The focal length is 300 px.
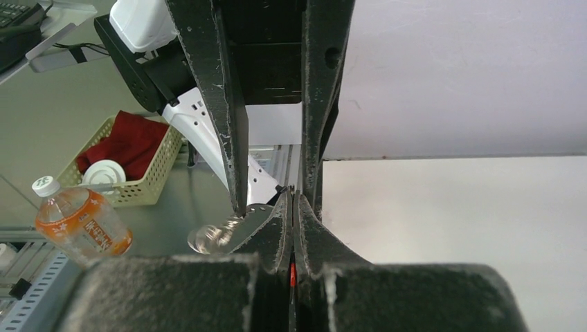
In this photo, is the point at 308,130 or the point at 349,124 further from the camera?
the point at 349,124

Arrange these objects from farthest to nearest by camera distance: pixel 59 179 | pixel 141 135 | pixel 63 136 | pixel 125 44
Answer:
pixel 63 136 → pixel 141 135 → pixel 59 179 → pixel 125 44

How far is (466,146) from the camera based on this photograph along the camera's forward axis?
73.8cm

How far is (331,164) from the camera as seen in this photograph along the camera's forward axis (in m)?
0.72

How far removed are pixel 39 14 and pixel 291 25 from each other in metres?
0.52

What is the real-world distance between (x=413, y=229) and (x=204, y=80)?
52.7 cm

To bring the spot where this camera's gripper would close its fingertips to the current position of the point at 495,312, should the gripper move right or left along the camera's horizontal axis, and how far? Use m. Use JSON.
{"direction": "right", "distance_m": 0.022}

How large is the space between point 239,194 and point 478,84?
65.9 cm

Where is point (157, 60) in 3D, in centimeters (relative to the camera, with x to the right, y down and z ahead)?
(-18.4, -14.1, 39.5)

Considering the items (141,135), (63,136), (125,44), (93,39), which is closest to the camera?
(125,44)

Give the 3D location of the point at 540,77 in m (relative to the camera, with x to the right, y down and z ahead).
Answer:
(0.505, -0.183, 0.610)

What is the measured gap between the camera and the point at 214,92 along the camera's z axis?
138 millimetres

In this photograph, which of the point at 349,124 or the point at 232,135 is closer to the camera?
the point at 232,135

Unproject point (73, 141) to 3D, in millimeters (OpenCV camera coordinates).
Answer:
(-782, -87, 1035)

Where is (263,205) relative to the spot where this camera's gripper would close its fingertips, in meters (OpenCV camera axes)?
(-0.045, 0.040, 0.279)

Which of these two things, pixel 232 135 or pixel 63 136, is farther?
pixel 63 136

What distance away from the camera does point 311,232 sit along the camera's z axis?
9.3 cm

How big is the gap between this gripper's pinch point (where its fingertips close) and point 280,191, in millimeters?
308

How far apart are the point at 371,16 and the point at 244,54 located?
0.48 m

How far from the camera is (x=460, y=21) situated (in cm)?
54.8

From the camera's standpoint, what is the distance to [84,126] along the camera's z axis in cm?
98.2

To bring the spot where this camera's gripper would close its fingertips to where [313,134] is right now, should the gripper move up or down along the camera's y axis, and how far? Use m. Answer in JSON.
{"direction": "up", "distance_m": 0.032}

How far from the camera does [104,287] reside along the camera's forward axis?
0.101 ft

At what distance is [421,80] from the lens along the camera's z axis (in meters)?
0.63

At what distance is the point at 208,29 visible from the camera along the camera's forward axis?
0.13m

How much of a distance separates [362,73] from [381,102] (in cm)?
8.5

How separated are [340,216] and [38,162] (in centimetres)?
119.6
